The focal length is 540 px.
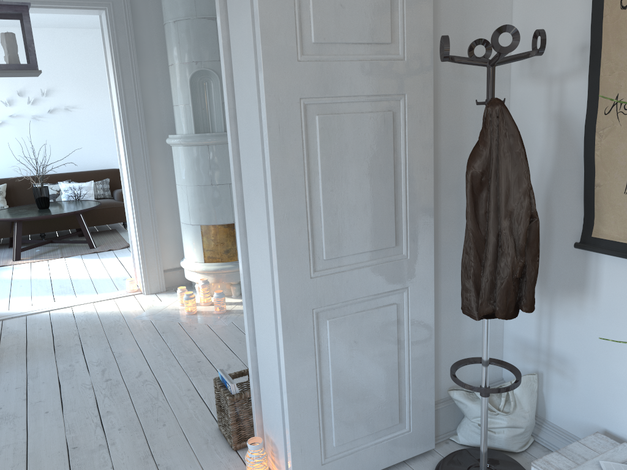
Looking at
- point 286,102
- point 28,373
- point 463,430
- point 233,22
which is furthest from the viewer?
point 28,373

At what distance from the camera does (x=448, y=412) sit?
241cm

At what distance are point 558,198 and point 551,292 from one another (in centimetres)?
39

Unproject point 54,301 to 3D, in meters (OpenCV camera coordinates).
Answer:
(-2.23, 0.49, 4.68)

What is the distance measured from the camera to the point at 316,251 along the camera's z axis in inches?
74.1

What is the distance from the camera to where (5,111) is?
742 cm

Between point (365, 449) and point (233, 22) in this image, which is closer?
point (233, 22)

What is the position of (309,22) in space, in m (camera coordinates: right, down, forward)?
(-0.01, -0.71, 1.72)

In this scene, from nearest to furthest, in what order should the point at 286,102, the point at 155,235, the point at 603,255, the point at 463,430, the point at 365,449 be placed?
the point at 286,102 → the point at 603,255 → the point at 365,449 → the point at 463,430 → the point at 155,235

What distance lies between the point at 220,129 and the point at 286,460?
2.88 meters

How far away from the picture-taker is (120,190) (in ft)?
25.2

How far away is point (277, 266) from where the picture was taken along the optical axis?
71.4 inches

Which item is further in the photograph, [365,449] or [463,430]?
[463,430]

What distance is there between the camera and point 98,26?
24.8 feet

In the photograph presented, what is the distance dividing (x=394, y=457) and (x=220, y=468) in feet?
2.41

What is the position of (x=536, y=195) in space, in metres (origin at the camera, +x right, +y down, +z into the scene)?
(0.91, -0.20, 2.23)

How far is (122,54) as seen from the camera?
4278 mm

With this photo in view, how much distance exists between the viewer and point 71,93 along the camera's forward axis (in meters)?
7.75

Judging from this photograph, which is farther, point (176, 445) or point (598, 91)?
point (176, 445)

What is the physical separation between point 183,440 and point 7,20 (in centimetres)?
213

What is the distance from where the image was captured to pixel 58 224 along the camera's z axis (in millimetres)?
7074

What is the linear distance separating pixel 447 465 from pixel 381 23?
5.55ft

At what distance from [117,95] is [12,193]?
398 cm
